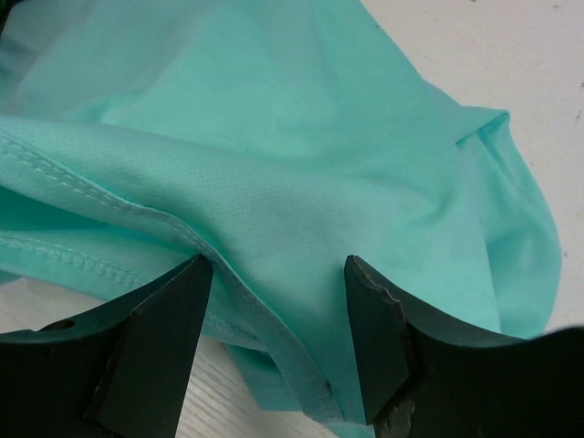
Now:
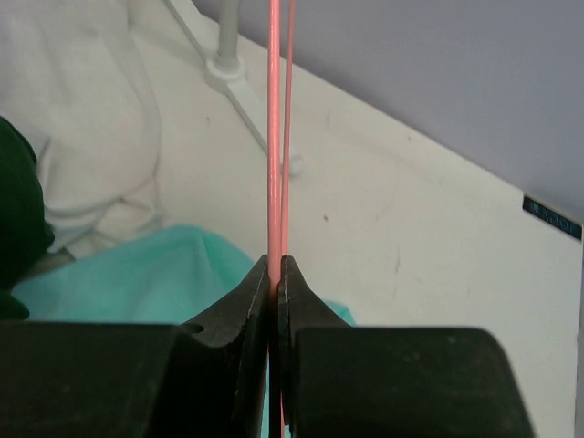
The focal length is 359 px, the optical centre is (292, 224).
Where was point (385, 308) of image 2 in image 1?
[560, 138]
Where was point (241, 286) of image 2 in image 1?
on the gripper
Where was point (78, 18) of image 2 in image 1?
out of view
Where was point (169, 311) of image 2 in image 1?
[226, 49]
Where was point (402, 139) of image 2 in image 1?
out of view
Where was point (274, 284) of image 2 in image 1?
on the gripper
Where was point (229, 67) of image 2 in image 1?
out of view
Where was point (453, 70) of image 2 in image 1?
out of view
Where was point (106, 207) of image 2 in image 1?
out of view
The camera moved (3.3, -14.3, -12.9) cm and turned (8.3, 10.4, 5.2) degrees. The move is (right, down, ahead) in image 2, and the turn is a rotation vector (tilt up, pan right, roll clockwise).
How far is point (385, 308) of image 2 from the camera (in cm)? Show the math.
Match in image 1: (560, 138)
Lens distortion: small
With the camera's turn undone = (560, 138) rotated by (-8.3, -10.4, -5.2) degrees = (459, 180)
Shift in y = 180 - 308 = -128 px
Pixels from centre = 180 - 224 = -44 px
Depth = (focal length * move down - pixels from centre * move ahead) / shift = (359 * (-14.3) - (-44) * (-12.9)) / (-128) = (-5133.7 - 567.6) / (-128) = -5701.3 / (-128) = 44.5 cm
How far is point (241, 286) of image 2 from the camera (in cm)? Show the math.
Match in image 1: it moves with the camera, so can't triangulate
Estimated depth ~ 10.6 cm
